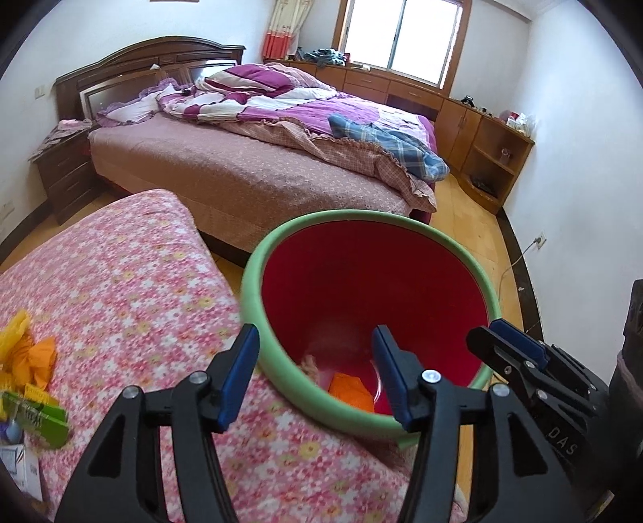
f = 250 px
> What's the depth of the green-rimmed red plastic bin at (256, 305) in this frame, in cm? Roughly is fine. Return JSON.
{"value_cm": 16}
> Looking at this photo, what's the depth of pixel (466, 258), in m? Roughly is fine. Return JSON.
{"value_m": 0.24}
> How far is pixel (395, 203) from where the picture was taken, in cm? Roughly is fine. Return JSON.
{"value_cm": 57}
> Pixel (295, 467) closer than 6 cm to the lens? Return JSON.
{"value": false}
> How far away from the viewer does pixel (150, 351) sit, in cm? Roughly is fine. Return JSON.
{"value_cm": 15}
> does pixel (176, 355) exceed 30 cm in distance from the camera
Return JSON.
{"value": false}
